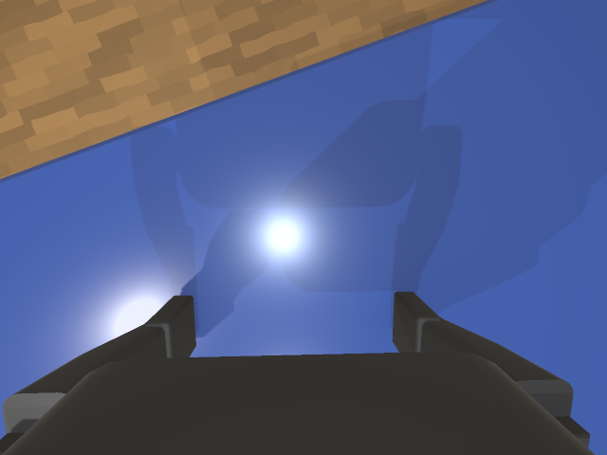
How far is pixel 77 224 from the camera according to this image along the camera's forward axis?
0.124 meters

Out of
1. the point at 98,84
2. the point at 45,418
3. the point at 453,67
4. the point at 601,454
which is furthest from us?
the point at 98,84

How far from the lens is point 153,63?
858mm

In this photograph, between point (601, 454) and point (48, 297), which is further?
point (601, 454)

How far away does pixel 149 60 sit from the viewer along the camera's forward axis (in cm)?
85.6

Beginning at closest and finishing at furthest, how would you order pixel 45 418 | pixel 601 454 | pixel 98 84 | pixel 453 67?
pixel 45 418 → pixel 453 67 → pixel 601 454 → pixel 98 84

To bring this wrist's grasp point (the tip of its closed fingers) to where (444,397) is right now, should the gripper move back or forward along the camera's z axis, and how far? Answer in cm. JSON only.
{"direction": "back", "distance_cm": 8.1}

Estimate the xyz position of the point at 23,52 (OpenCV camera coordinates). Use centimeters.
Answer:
(-75.3, -47.0, 84.2)

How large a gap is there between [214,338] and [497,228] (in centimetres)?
12.8

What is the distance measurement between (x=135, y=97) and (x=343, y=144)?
3.110 feet

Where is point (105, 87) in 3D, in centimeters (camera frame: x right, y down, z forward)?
(-54.4, -38.5, 86.3)

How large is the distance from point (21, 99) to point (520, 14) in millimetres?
1165

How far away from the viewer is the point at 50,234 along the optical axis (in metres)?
0.125

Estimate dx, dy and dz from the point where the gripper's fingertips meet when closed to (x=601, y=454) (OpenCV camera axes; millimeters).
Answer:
(146, 71, 21)

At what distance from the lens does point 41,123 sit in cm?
87.2

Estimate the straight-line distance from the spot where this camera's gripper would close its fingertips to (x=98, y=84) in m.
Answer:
1.017

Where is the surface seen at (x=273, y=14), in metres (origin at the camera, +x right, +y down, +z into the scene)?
(-0.081, -0.577, 0.849)

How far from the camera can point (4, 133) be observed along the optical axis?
2.863 feet

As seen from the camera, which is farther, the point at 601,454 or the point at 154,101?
the point at 154,101

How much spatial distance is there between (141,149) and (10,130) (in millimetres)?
1089

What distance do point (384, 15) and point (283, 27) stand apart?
0.919 ft

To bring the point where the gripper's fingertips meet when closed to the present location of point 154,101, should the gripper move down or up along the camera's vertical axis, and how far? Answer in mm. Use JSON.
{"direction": "up", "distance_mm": 388}

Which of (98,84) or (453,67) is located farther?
(98,84)

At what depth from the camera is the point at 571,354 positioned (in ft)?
0.463

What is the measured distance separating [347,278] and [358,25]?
36.98 inches

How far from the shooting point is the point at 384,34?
34.12 inches

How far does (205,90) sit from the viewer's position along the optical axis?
873mm
